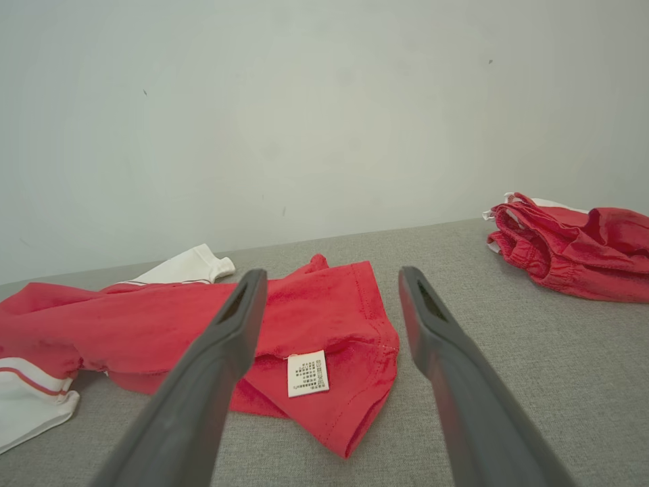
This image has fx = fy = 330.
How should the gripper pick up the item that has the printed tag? Gently pinch a raised fold
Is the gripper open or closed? Open, with nothing held
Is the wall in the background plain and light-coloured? Yes, the wall is plain and light-coloured.
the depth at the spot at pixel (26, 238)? 72.3cm
